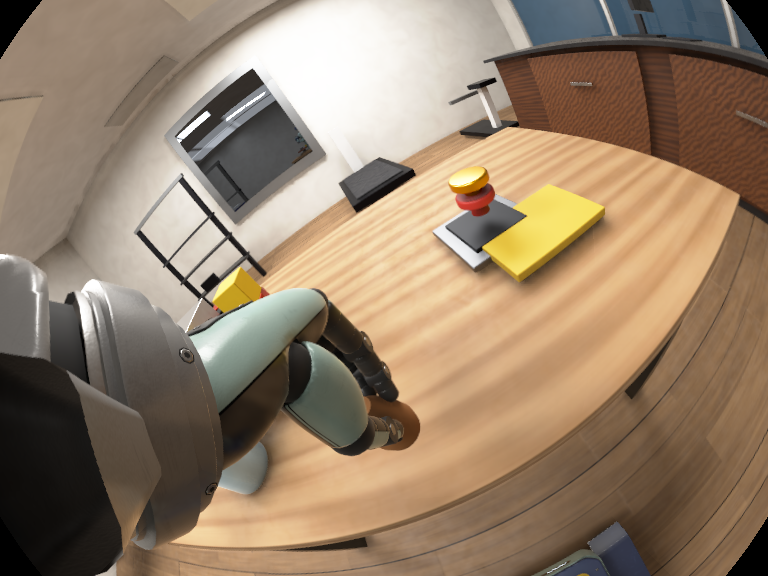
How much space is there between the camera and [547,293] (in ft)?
0.89

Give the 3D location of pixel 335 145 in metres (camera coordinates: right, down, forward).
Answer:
(-0.683, -2.007, 3.391)

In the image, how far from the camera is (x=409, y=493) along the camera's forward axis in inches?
7.86

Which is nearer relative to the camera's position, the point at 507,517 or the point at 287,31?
the point at 507,517

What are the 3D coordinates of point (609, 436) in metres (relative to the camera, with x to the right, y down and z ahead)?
(0.759, 0.500, 0.581)

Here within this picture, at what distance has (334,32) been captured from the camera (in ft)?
8.03

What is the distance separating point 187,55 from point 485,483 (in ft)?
14.75

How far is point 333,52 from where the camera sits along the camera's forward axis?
2.63 meters

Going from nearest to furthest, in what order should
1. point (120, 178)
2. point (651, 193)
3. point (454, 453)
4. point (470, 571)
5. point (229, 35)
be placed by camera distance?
point (454, 453), point (651, 193), point (470, 571), point (229, 35), point (120, 178)

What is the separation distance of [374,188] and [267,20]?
3046 mm

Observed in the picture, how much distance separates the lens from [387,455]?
240mm

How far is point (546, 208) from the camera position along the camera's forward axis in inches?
13.15

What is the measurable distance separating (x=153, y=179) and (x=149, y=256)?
52.11 inches

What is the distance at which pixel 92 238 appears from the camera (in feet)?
8.85

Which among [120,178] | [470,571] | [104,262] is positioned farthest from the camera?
[104,262]

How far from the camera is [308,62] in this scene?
2.63 meters

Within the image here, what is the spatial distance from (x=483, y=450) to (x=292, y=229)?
4.11 meters

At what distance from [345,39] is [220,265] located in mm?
3922

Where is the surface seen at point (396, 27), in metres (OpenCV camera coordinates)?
(0.178, -3.719, 2.562)

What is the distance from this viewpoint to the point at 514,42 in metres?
2.85

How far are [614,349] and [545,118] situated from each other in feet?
9.34

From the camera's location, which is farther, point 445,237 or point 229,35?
point 229,35

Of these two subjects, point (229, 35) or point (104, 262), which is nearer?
point (229, 35)
